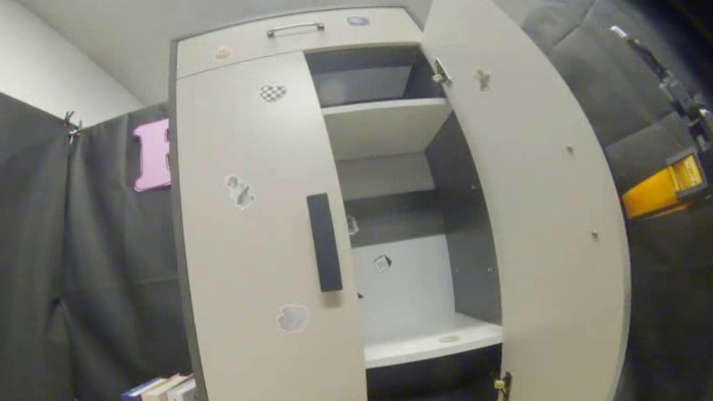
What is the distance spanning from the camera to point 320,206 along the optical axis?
0.474 metres

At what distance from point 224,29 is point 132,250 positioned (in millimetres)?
899

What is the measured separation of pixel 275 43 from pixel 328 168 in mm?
357

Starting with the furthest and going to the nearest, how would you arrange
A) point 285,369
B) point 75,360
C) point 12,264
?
point 75,360
point 12,264
point 285,369

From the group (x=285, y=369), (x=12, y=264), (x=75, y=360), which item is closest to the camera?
(x=285, y=369)

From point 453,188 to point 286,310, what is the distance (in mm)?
478

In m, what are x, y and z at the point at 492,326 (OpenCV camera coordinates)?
(0.286, 0.255, 0.562)

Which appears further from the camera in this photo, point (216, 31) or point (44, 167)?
point (44, 167)

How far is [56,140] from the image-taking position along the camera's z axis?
0.958 meters

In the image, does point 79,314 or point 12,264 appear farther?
point 79,314

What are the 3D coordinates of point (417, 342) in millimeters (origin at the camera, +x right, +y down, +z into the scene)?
(129, 287, 550)

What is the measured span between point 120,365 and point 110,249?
0.511 metres

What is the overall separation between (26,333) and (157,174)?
2.749 ft

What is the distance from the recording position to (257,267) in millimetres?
475

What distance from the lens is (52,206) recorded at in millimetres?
859

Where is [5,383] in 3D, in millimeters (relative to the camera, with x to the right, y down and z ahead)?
(-1001, 592, 370)

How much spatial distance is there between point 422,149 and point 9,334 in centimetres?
140.4

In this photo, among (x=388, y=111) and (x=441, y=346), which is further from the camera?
(x=388, y=111)

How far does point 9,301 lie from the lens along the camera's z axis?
52.8cm

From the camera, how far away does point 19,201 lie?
2.268 feet

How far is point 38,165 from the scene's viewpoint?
81.9cm

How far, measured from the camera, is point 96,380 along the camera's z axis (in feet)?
2.414

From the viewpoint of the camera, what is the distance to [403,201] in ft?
2.766
